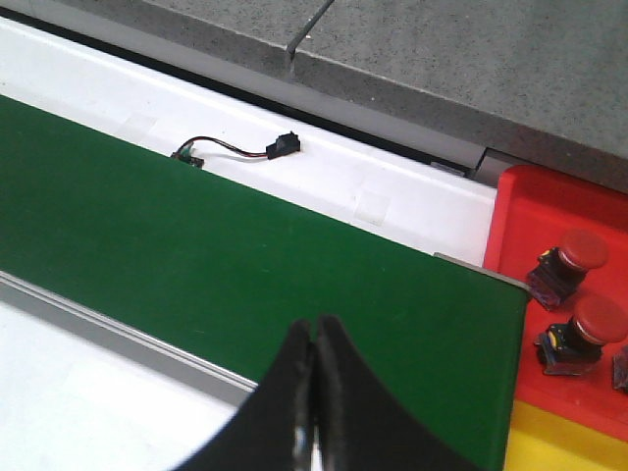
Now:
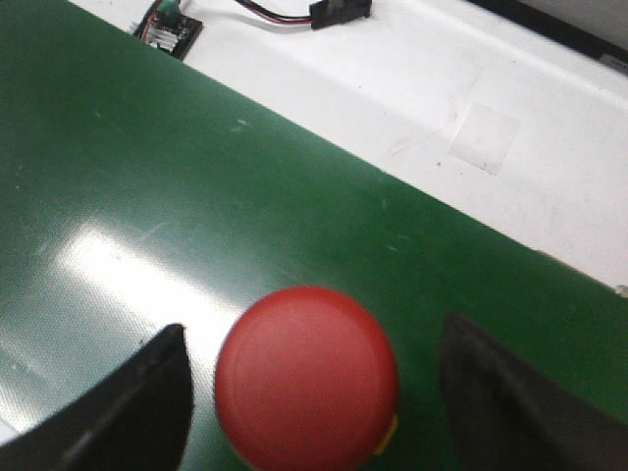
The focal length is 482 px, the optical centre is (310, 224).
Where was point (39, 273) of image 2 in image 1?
[150, 270]
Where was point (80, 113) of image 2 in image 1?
[160, 199]
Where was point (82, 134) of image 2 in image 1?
[162, 208]
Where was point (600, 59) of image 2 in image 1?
[430, 164]
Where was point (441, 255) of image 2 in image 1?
[348, 246]
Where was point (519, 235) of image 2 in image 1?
hidden
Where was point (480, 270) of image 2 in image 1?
[367, 251]
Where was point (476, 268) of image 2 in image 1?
[365, 250]
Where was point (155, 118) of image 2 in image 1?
[199, 198]
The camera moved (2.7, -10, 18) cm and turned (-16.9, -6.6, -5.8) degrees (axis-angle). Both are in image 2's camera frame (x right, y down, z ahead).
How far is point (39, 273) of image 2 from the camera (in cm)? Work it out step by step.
Same point in image 1: (150, 270)
Lens distortion: small
Corrected for the turn = (150, 270) rotated by (16.9, 6.6, 5.8) degrees = (211, 114)
Disparity in x = 211 - 39 = 172 px
Pixels from centre = 211 - 310 = -99 px
Depth = (focal length · move right - pixels from centre · move ahead) / disparity = (482 · 2.7 - (-99) · 18) / 172 = (1301.4 - (-1782)) / 172 = 3083.4 / 172 = 17.9 cm
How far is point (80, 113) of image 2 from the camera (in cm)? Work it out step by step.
Same point in image 1: (160, 199)
Lens distortion: small
Corrected for the turn = (160, 199) rotated by (16.9, 6.6, 5.8) degrees = (222, 40)
Disparity in x = 222 - 80 = 142 px
Pixels from centre = 222 - 310 = -88 px
Depth = (focal length · move right - pixels from centre · move ahead) / disparity = (482 · 2.7 - (-88) · 18) / 142 = (1301.4 - (-1584)) / 142 = 2885.4 / 142 = 20.3 cm
